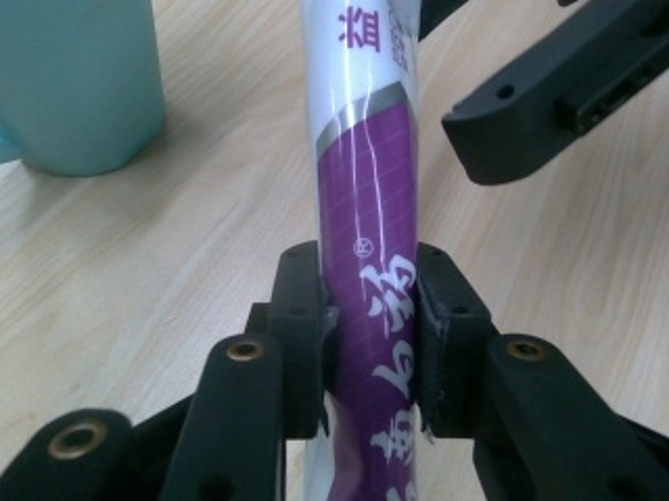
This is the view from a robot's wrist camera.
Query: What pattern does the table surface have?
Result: It has a light wood-grain pattern.
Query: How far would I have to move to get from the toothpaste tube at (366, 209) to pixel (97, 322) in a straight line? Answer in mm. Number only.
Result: 142
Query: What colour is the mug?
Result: The mug is teal.
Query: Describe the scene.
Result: A black gripper holds a shiny purple and white tube-like package with Chinese characters on it. Behind it is a light wood-grain surface with a teal mug at the upper left. Another black mechanical-looking part is at the upper right.
